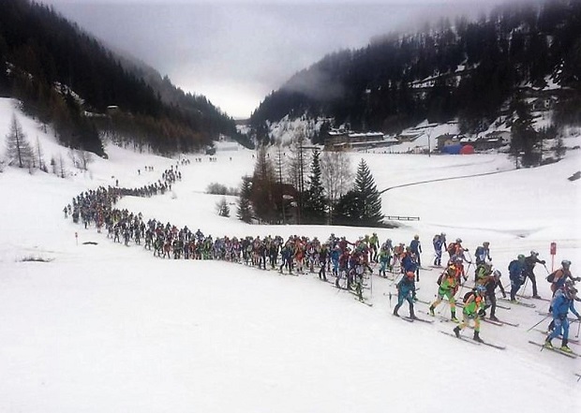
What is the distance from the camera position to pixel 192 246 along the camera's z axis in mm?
19562

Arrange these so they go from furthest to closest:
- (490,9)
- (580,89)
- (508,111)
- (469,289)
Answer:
(508,111) > (580,89) > (469,289) > (490,9)

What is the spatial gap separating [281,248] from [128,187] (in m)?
34.7

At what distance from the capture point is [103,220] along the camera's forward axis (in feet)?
85.1

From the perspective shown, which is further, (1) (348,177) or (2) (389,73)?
(2) (389,73)

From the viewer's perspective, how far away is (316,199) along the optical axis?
30.2 m

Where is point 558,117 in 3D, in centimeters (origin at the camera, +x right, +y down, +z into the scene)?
(2690, -895, 4009)

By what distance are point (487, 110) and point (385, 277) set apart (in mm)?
73296

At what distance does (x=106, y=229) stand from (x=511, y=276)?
23.2 meters

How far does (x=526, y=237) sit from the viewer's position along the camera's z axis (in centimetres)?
1911

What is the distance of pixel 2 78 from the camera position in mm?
56281

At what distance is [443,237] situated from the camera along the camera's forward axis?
15.0 metres

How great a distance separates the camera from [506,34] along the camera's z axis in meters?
49.8

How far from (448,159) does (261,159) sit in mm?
29439

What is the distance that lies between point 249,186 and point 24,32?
2046 centimetres

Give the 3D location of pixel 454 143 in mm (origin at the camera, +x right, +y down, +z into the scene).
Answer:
(27938, -10666, 67750)

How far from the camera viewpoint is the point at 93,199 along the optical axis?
30.7m

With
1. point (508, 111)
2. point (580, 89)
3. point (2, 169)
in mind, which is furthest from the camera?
point (508, 111)

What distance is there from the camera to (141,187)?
46.0 meters

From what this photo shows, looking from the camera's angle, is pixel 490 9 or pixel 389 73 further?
pixel 389 73

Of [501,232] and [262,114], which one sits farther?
[262,114]

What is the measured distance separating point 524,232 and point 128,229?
69.6ft

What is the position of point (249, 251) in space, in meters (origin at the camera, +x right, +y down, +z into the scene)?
(-1.81, 2.00, 17.70)
